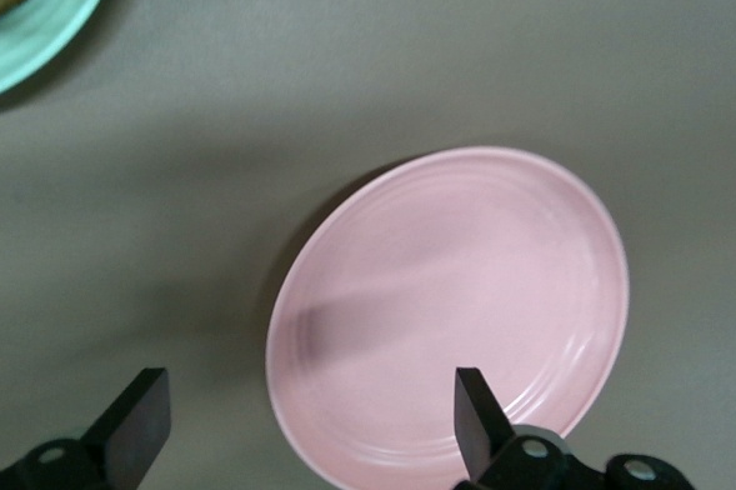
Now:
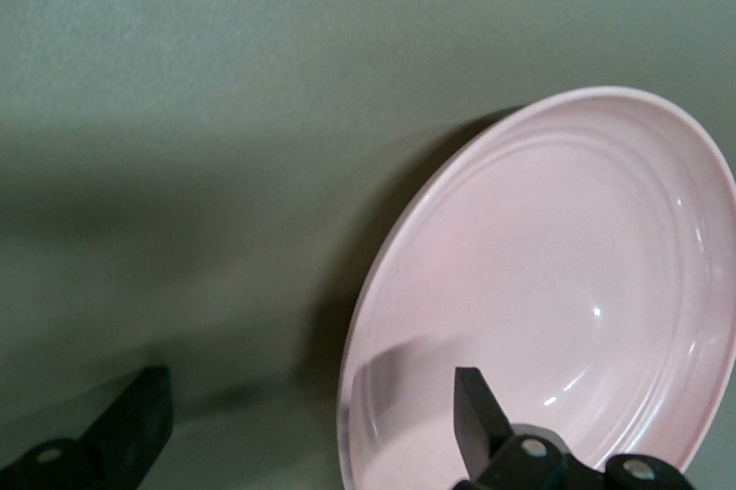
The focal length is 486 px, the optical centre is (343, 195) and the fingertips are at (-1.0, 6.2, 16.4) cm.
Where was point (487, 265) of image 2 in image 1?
[397, 257]
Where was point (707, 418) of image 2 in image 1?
[597, 391]
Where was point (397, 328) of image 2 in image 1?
[322, 292]
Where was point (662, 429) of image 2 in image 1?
[562, 398]
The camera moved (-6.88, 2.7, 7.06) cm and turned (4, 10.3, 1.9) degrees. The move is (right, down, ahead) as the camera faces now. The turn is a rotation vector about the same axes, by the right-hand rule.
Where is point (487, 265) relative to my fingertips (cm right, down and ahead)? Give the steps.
Same point in image 1: (397, 257)
Lens distortion: small
Corrected for the turn = (397, 257) rotated by (-4, -10.3, -1.9) degrees = (312, 291)
Shift in x = 312 - 487 = -175 px
Pixels from centre = 312 - 343 = -31 px
Depth = (focal length * move right - pixels from centre * move ahead) / shift = (486 * (-6.88) - (-31) * 7.06) / (-175) = (-3343.68 - (-218.86)) / (-175) = -3124.82 / (-175) = 17.9 cm
Right of the camera = (x - centre x) * depth / focal length = (487 - 343) * 17.9 / 486 = 5.3 cm
Down from the camera = (y - centre y) * depth / focal length = (265 - 195) * 17.9 / 486 = 2.6 cm
Offset = (right, down, depth) - fingertips = (5.3, 2.6, 17.9) - (-1.0, 6.2, 16.4) = (6.3, -3.6, 1.5) cm
If I closed now, would that point be between the fingertips? no
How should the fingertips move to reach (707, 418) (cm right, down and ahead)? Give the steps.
Same point in image 1: (597, 391)
Lens distortion: small
Corrected for the turn = (597, 391) rotated by (-4, -10.3, -1.9) degrees = (506, 408)
Shift in x = 506 - 707 = -201 px
Pixels from centre = 506 - 343 = 163 px
Depth = (focal length * move right - pixels from centre * move ahead) / shift = (486 * (-6.88) - 163 * 7.06) / (-201) = (-3343.68 - 1150.78) / (-201) = -4494.46 / (-201) = 22.4 cm
Right of the camera ~ 17.0 cm
Down from the camera ~ 10.3 cm
Offset = (right, down, depth) - fingertips = (17.0, 10.3, 22.4) - (-1.0, 6.2, 16.4) = (18.0, 4.1, 6.0) cm
If I closed now, would that point be between the fingertips? no
